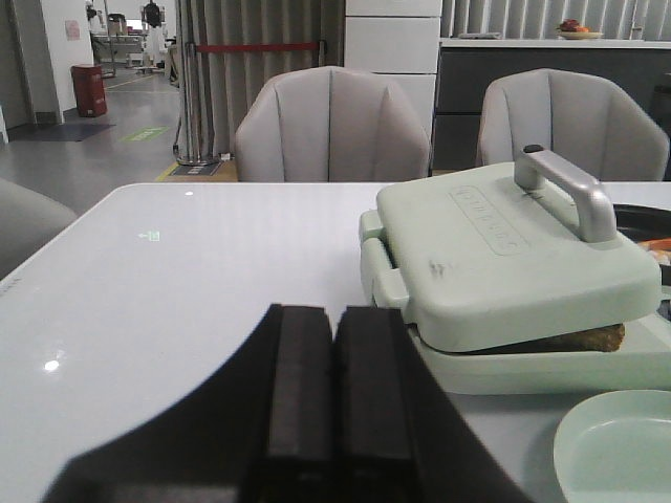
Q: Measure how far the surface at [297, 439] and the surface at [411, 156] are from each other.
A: Approximately 122.1 cm.
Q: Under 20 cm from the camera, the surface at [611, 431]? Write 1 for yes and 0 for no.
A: 0
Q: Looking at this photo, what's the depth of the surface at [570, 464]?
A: Its depth is about 32.5 cm.
